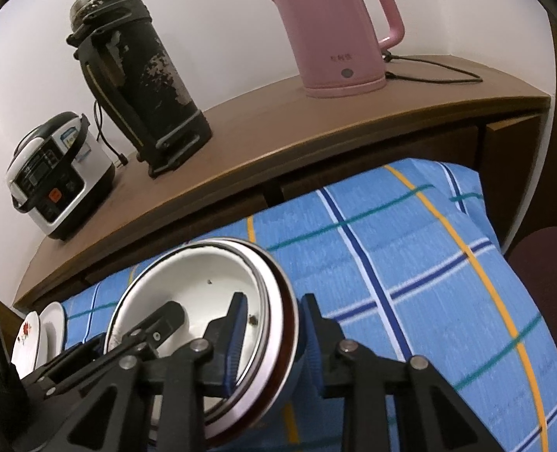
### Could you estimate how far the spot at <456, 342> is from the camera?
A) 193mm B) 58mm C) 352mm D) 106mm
D

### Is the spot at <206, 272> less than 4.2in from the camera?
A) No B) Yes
A

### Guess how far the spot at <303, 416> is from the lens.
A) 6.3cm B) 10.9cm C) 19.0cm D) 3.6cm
B

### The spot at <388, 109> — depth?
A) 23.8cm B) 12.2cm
A

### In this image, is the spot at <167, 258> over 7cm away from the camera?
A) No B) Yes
B

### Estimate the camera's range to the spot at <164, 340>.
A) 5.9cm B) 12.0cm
B

